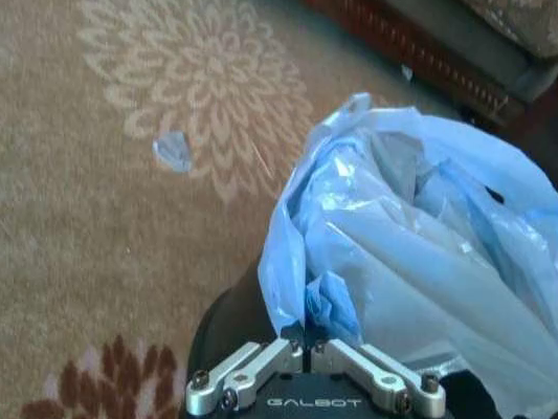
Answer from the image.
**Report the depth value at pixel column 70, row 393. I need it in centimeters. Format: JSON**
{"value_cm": 33.2}

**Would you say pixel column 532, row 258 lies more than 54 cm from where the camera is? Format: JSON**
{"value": false}

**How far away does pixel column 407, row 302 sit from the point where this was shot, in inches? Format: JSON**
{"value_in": 7.8}

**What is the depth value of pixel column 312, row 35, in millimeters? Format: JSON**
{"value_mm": 897}

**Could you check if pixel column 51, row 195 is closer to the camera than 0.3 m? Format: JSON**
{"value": false}

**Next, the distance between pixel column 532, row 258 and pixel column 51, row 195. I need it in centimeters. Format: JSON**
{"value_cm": 48.2}

